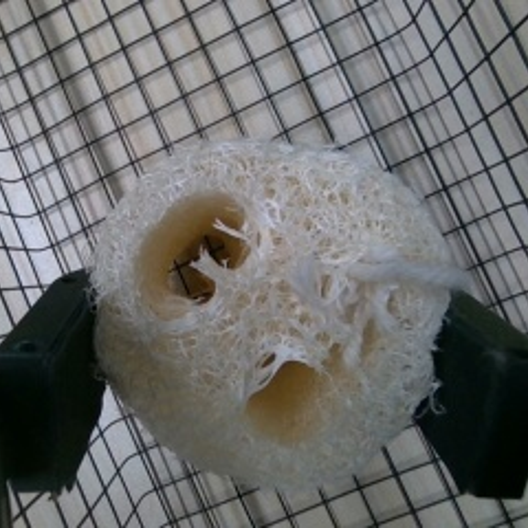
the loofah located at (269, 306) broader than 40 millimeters yep
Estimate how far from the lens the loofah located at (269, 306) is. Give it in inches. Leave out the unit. 3.0
